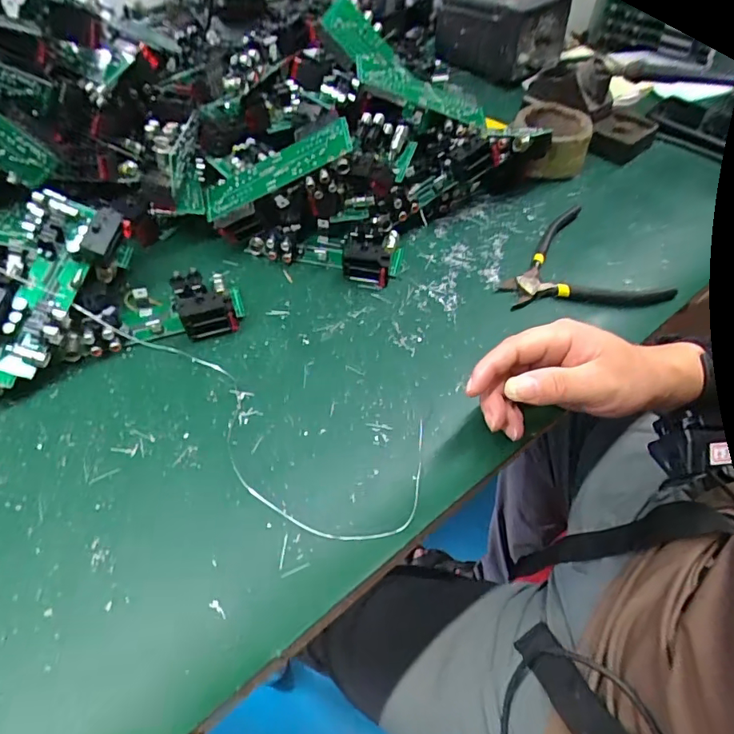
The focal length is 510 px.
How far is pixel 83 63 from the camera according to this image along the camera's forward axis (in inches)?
17.60

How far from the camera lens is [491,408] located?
331 millimetres

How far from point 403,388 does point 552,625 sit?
27.8 cm

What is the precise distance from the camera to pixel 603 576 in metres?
0.45

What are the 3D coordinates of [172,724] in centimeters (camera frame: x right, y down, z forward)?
(-9.7, 17.9, 25.3)

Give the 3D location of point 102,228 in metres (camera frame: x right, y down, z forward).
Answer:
(-0.203, -0.106, 0.388)

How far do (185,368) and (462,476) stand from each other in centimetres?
22.4

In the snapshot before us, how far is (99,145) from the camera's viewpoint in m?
0.46

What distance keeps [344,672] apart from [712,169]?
65.6cm

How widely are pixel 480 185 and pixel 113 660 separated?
0.49 metres

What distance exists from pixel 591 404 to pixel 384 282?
20.7cm

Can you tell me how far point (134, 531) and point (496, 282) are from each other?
347mm

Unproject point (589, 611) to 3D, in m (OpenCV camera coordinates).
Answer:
(0.196, 0.215, 0.444)

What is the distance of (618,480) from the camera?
1.661 feet

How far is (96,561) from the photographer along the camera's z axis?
0.31 meters

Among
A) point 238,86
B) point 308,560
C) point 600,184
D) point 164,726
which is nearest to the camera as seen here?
point 164,726

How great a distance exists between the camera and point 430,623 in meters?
0.53

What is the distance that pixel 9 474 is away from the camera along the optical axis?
33.9 cm

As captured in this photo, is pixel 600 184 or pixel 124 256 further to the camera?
pixel 600 184

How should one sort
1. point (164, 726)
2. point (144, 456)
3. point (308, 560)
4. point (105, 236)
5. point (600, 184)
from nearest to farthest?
point (164, 726)
point (308, 560)
point (144, 456)
point (105, 236)
point (600, 184)

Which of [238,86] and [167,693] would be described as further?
[238,86]

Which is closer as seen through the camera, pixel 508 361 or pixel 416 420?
pixel 508 361

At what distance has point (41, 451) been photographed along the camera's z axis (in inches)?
13.81
